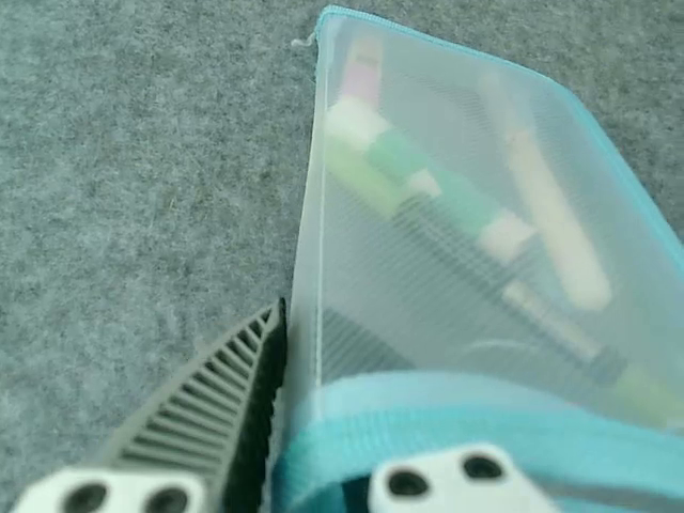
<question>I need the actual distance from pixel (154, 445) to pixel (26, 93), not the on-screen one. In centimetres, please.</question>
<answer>15.4 cm</answer>
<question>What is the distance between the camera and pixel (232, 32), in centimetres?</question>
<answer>20.1 cm</answer>
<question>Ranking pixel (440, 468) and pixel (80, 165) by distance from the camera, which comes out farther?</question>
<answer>Pixel (80, 165)</answer>
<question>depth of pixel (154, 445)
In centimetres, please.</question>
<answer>8.1 cm</answer>
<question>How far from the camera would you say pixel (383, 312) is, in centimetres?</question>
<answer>16.3 cm</answer>
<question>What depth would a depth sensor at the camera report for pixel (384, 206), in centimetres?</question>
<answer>18.3 cm</answer>
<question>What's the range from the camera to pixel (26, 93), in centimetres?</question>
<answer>17.6 cm</answer>
